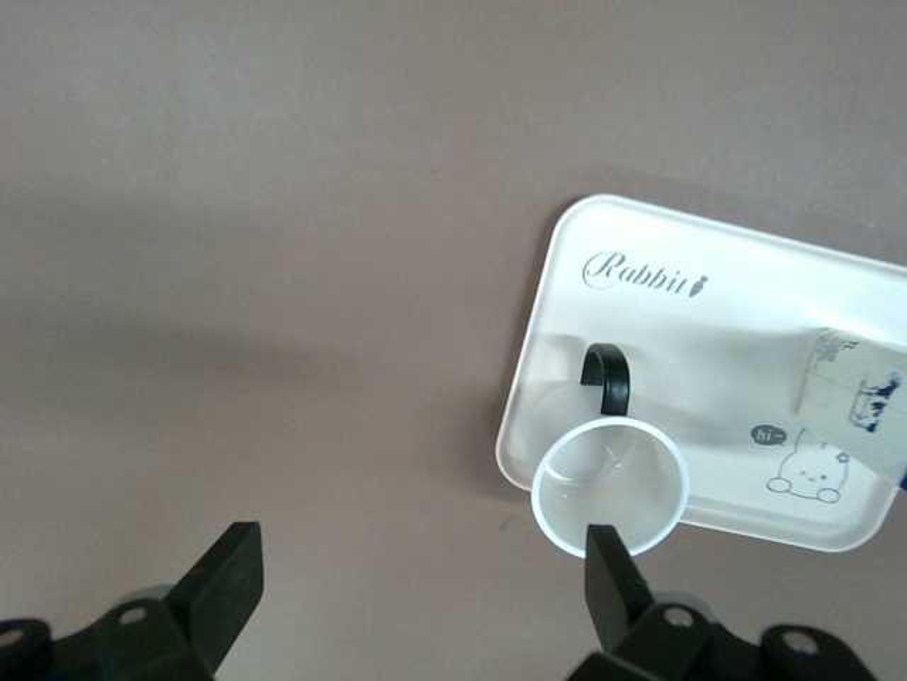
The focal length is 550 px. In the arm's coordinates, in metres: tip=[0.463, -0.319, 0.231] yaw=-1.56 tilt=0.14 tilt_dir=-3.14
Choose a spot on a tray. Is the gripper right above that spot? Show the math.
Tray: at (716, 311)
Going straight down, the gripper lands at: (444, 356)
Gap right in the image ≈ 0.194 m
Gap up in the image ≈ 0.031 m
Image right, in the arm's axes = (cos(yaw), sin(yaw)) = (cos(-1.56), sin(-1.56)) = (0.011, -1.000)
Image up, in the arm's axes = (-sin(yaw), cos(yaw)) = (1.000, 0.011)
Move = gap right × image right + gap up × image up = 0.194 × (0.011, -1.000) + 0.031 × (1.000, 0.011) = (0.033, -0.194) m
Goal = tip + move = (0.463, -0.319) + (0.033, -0.194) = (0.496, -0.513) m
Distance to move = √(0.033² + (-0.194)²) = 0.197 m
Lined up (within 0.02 m)? 0.197 ≥ 0.02, so no
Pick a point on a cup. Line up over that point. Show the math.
Cup: at (610, 468)
Going straight down, the gripper lands at: (444, 356)
Gap right in the image ≈ 0.124 m
Gap up in the image ≈ -0.089 m
Image right, in the arm's axes = (cos(yaw), sin(yaw)) = (cos(-1.56), sin(-1.56)) = (0.011, -1.000)
Image up, in the arm's axes = (-sin(yaw), cos(yaw)) = (1.000, 0.011)
Move = gap right × image right + gap up × image up = 0.124 × (0.011, -1.000) + (-0.089) × (1.000, 0.011) = (-0.088, -0.125) m
Goal = tip + move = (0.463, -0.319) + (-0.088, -0.125) = (0.375, -0.444) m
Distance to move = √((-0.088)² + (-0.125)²) = 0.153 m
Already lined up (within 0.02 m)? 0.153 ≥ 0.02, so no
